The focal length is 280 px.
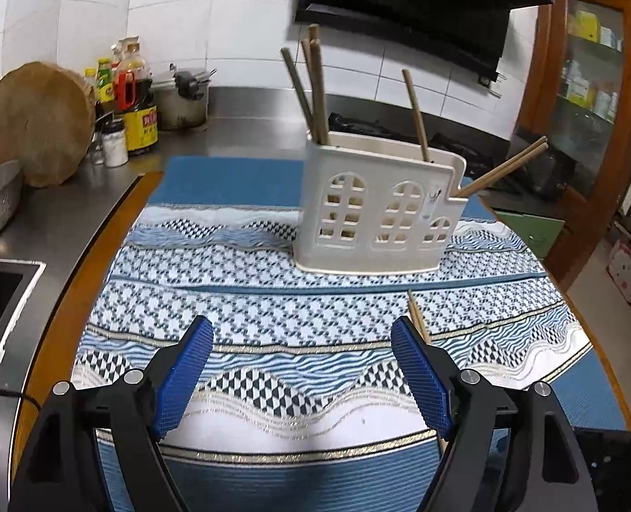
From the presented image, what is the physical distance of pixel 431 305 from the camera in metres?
0.30

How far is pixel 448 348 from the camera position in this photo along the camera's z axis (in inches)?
10.17

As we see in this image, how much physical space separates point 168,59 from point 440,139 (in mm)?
1057

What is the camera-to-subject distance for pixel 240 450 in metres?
0.16

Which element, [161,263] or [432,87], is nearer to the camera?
[161,263]

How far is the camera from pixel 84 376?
0.533 feet

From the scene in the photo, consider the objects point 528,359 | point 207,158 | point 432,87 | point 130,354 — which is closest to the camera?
point 130,354

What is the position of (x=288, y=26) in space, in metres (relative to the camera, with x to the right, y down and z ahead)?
(-0.084, -0.799, 0.726)

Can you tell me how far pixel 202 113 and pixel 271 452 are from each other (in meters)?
0.89

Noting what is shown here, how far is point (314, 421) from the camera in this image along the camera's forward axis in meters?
0.19

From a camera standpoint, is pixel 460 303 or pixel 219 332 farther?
pixel 460 303

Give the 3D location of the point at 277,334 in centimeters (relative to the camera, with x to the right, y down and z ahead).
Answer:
(-3.4, 7.2, 24.7)

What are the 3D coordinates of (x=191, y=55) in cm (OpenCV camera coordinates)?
(-43.0, -70.7, 72.7)

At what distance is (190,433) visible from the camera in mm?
162

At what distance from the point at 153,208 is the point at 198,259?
14.6 centimetres

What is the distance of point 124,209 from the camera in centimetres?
36.7

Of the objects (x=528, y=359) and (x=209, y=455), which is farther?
(x=528, y=359)

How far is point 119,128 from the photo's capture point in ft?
1.52

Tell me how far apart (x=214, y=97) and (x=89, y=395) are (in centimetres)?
103.1

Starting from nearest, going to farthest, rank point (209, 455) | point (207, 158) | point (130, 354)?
point (209, 455)
point (130, 354)
point (207, 158)

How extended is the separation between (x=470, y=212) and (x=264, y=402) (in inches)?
20.40

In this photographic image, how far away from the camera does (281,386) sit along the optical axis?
8.23 inches

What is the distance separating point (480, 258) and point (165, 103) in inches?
33.98
